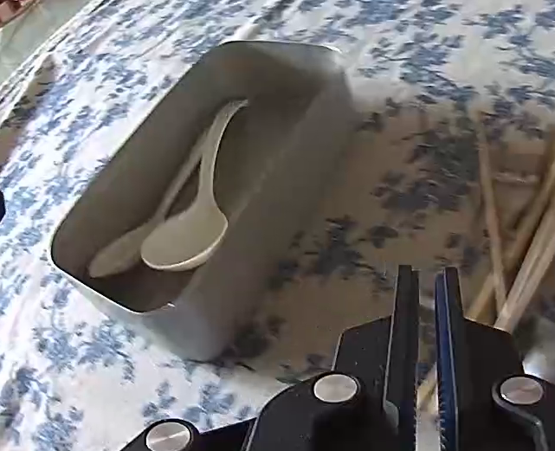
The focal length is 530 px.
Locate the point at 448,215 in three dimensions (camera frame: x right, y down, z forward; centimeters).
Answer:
(9.5, -0.5, 28.7)

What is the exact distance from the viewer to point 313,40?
0.447m

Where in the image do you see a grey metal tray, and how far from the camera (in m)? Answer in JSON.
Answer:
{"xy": [299, 167], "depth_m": 0.301}

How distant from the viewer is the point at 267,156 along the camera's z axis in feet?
1.201

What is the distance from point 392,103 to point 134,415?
26.5 cm

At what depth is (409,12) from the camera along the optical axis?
428mm

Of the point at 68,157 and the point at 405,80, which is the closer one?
the point at 405,80

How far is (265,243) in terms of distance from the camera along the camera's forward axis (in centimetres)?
29.1

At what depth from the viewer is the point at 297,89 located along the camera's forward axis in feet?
1.260

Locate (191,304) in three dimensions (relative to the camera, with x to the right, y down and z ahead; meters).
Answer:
(-0.042, 0.037, 0.251)

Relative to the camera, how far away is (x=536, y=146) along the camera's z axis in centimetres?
29.2

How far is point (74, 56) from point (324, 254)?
0.463 metres

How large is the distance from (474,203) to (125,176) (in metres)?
0.224

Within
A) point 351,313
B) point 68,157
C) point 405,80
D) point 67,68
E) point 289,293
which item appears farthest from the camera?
point 67,68

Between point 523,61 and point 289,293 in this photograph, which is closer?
point 289,293

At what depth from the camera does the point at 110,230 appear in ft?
1.135

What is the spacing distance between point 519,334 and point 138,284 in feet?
0.743

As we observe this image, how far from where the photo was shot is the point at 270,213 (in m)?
0.289
